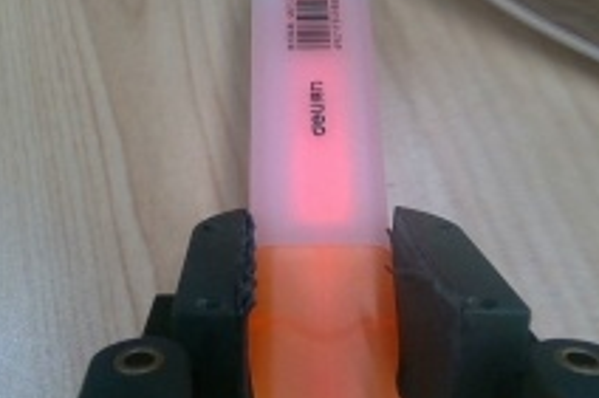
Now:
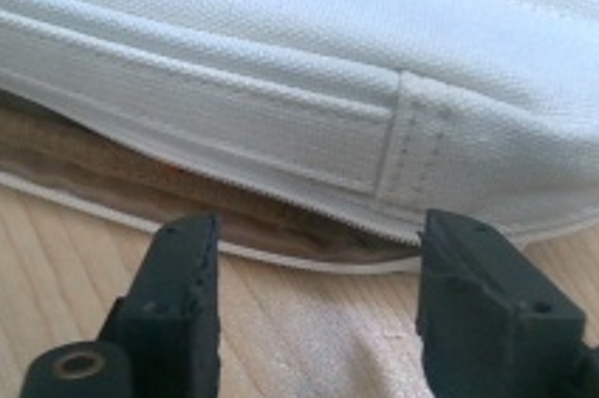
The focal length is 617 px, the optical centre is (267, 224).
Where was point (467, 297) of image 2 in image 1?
on the gripper
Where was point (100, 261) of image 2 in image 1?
out of view
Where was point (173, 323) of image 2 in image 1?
on the gripper
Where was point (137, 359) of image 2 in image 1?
on the gripper
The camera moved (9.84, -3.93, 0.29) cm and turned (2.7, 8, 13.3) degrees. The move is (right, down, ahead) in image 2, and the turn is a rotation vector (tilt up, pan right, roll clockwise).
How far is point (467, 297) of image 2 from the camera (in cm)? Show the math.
In image 1: it moves with the camera, so can't triangulate
Depth ≈ 8.2 cm
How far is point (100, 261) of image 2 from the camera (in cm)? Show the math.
In image 1: out of view, so can't triangulate
Depth ≈ 14.6 cm
